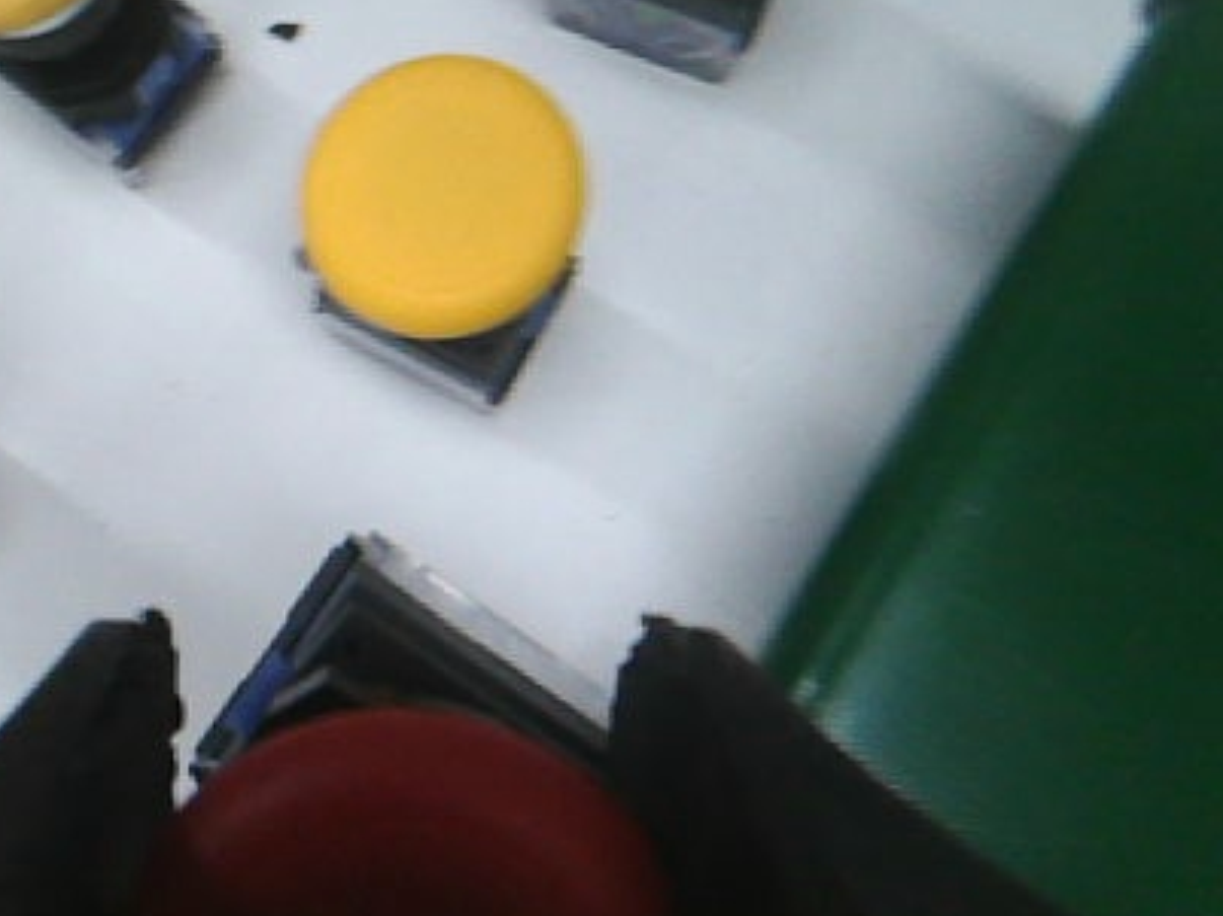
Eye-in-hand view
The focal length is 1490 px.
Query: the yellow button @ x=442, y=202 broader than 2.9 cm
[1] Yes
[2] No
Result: [1]
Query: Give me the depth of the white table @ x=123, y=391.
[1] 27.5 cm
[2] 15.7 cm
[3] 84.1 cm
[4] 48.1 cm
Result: [1]
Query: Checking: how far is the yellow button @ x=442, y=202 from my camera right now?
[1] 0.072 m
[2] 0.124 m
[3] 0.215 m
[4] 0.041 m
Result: [3]
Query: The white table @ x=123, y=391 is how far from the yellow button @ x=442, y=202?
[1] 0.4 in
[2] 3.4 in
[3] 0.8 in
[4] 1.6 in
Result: [2]
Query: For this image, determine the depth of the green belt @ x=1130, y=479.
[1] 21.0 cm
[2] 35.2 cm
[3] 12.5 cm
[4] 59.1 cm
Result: [1]
